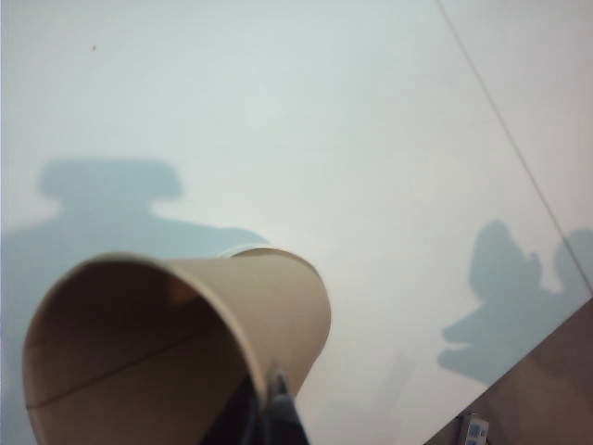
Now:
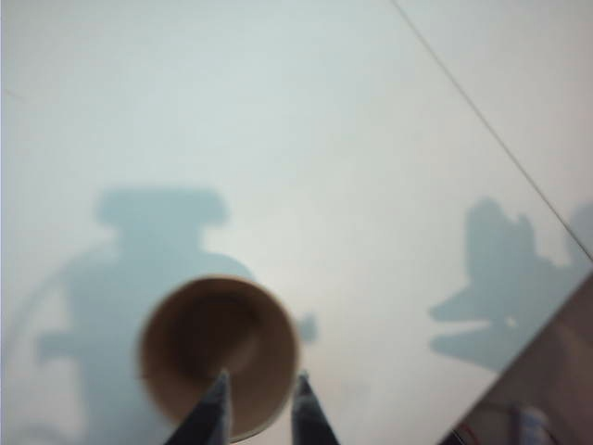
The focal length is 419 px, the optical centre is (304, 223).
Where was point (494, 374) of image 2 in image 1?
[485, 388]
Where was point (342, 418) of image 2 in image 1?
[348, 412]
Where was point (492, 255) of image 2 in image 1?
[500, 281]
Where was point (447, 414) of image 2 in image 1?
[440, 421]
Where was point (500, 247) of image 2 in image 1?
[509, 274]
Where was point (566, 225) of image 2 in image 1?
[566, 264]
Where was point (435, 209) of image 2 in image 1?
[458, 230]
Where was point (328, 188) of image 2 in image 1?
[366, 194]
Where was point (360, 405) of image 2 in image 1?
[366, 402]
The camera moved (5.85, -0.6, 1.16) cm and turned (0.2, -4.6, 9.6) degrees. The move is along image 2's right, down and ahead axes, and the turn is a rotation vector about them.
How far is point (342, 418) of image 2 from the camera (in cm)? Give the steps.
In image 1: (348, 412)
Lens distortion: small
Without the rotation = (348, 412) rotated by (-0.2, 4.6, -9.6) degrees = (414, 404)
Parallax in x = 414 - 342 = 72 px
Pixels from centre = 414 - 304 = 110 px
Depth = (focal length * move right - pixels from centre * move ahead) / parallax = (419 * 5.85 - 110 * 1.16) / 72 = (2451.15 - 127.6) / 72 = 2323.55 / 72 = 32.3 cm
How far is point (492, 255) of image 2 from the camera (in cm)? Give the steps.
In image 1: (500, 281)
Lens distortion: small
Without the rotation = (500, 281) rotated by (-0.2, 4.6, -9.6) degrees = (550, 247)
Parallax in x = 550 - 492 = 58 px
Pixels from centre = 550 - 304 = 246 px
Depth = (focal length * move right - pixels from centre * move ahead) / parallax = (419 * 5.85 - 246 * 1.16) / 58 = (2451.15 - 285.36) / 58 = 2165.79 / 58 = 37.3 cm
